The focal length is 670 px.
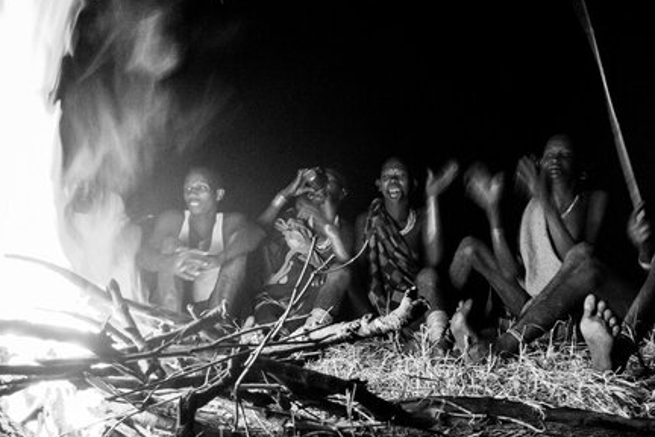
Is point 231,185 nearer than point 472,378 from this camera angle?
No

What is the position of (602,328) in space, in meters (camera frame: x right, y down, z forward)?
(1.26, 0.50, 3.01)

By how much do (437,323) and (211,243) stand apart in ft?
9.07

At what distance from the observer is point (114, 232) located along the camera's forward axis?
4.63 m

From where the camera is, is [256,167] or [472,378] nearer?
[472,378]

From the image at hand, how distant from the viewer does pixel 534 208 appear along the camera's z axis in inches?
215

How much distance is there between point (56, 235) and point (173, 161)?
250 inches

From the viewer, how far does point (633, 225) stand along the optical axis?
14.9ft

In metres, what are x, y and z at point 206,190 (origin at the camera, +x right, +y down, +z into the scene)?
(-1.15, -0.26, 6.54)

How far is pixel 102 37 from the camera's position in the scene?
317 inches

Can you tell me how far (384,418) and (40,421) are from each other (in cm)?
107

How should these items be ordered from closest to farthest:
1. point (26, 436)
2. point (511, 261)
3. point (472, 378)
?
point (26, 436)
point (472, 378)
point (511, 261)

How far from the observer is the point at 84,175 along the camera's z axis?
697 cm

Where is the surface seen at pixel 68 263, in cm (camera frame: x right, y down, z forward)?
(-119, 21, 318)

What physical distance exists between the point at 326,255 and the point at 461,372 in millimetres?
2944

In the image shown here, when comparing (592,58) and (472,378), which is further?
(592,58)

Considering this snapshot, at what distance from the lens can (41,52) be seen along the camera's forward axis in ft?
12.0

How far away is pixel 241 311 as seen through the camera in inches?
236

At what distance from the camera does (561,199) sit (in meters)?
5.39

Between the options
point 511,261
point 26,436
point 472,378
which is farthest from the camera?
point 511,261

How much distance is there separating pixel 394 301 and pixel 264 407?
11.9 ft

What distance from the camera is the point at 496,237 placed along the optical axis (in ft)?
18.4

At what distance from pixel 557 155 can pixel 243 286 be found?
2.91 m
